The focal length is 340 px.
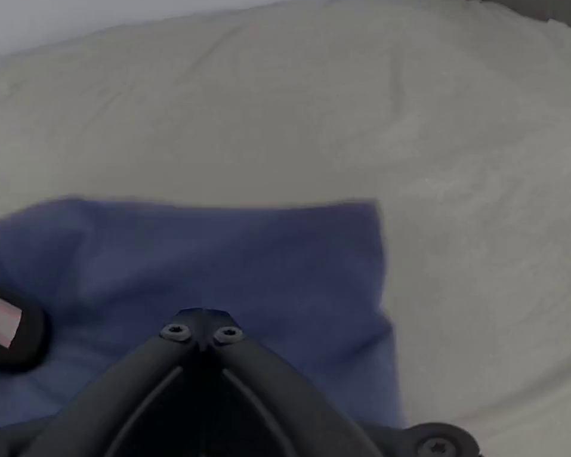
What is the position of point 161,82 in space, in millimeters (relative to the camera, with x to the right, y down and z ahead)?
(-153, -186, 382)

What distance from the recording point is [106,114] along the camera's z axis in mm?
323

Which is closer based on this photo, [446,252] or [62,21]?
[446,252]

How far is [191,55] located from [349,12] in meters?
0.44

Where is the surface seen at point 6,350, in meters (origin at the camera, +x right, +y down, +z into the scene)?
(-0.108, 0.057, 0.102)

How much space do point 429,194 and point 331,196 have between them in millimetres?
67

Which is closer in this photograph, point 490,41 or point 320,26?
point 490,41

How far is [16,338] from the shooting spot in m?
0.11

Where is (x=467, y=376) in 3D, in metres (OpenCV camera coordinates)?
(0.085, 0.069, 0.136)

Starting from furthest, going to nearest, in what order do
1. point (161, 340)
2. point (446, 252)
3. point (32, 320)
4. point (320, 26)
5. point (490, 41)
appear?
point (320, 26) > point (490, 41) > point (446, 252) > point (32, 320) > point (161, 340)

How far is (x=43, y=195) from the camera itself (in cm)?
22.5

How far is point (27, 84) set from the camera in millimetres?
447

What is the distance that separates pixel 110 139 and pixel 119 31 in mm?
758

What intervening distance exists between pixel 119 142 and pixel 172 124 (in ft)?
0.18

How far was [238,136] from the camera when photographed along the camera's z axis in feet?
0.92

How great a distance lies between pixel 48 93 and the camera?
391mm

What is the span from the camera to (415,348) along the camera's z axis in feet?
0.49

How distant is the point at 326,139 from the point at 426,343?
0.581 ft

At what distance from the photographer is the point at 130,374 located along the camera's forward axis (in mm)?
72

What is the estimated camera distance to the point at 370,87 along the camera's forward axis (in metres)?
0.34

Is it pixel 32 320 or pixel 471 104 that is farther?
pixel 471 104

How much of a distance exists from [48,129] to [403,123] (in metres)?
0.37

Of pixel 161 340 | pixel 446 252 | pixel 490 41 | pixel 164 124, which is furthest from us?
pixel 490 41
